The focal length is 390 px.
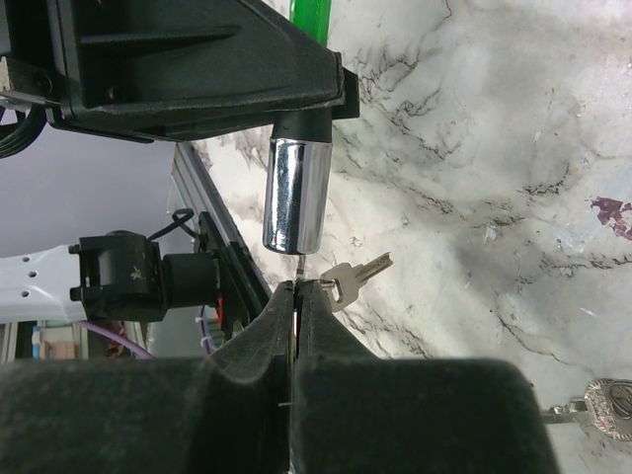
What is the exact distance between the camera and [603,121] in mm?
135

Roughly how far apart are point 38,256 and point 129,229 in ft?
1.16

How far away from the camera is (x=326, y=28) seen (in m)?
0.13

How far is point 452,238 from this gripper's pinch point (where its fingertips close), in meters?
0.08

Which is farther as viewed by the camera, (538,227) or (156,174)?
(156,174)

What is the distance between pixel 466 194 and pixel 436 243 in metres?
0.03

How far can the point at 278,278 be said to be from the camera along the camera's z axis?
347mm

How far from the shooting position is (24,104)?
0.446 ft

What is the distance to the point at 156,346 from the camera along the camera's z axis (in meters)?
0.82

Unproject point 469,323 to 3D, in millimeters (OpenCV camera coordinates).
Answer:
(71, 40, 183)

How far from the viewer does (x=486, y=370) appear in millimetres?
34

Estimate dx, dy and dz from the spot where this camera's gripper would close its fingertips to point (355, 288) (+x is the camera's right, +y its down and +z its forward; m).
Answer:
(0.021, 0.000, 0.008)

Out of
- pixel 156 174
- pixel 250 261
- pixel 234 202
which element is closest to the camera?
pixel 250 261

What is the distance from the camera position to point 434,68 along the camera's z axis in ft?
0.64

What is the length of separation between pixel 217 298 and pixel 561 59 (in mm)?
388

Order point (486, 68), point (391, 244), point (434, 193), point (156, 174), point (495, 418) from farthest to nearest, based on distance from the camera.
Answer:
point (156, 174) → point (391, 244) → point (434, 193) → point (486, 68) → point (495, 418)

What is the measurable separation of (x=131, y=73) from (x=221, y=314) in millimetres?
349

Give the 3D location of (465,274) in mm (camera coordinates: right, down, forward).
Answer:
(70, 16, 184)

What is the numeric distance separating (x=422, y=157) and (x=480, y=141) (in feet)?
0.11

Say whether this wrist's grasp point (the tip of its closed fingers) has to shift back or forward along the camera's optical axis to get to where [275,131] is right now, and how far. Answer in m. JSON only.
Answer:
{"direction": "back", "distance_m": 0.021}

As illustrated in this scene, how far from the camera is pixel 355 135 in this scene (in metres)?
0.25

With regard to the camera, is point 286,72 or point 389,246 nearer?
point 286,72

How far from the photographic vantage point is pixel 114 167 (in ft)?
2.03

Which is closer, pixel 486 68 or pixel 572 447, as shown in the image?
pixel 572 447

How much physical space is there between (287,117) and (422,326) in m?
0.14

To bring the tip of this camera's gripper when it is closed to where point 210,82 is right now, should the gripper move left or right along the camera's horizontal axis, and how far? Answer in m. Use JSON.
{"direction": "left", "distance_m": 0.028}

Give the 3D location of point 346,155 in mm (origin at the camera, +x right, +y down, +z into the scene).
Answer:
(18, -56, 260)
